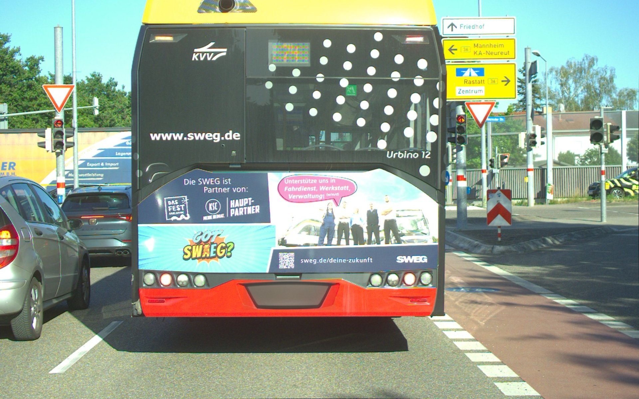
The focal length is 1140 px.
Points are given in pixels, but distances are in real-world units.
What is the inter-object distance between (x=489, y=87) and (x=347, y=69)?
2212 cm

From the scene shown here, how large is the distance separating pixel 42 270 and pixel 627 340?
5584mm

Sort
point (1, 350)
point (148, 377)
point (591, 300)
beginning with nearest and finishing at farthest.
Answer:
point (148, 377) < point (1, 350) < point (591, 300)

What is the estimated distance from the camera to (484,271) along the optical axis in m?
18.4

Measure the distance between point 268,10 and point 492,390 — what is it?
3.41 meters

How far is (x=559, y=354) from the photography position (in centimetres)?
994

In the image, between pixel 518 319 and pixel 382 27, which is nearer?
pixel 382 27

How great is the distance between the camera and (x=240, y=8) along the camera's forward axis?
30.8ft

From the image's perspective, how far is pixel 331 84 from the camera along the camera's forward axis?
903 centimetres

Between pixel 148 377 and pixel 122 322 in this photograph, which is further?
pixel 122 322

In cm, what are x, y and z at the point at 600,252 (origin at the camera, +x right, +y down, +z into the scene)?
(569, 114, 2290)

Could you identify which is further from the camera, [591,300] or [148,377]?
[591,300]

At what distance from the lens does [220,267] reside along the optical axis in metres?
9.05

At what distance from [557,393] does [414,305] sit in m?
1.49

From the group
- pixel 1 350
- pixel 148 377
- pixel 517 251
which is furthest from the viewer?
pixel 517 251

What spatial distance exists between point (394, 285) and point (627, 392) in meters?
2.02

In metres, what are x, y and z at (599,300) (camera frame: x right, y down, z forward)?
(3.56, 1.32, 14.40)

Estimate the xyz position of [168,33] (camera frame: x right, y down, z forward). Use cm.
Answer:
(-120, -130, 917)

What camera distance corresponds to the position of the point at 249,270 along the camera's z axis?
9.07m

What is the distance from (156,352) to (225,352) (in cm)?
61

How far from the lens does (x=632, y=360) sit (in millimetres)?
9628

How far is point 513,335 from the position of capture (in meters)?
11.2

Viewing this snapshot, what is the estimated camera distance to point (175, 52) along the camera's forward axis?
907 cm
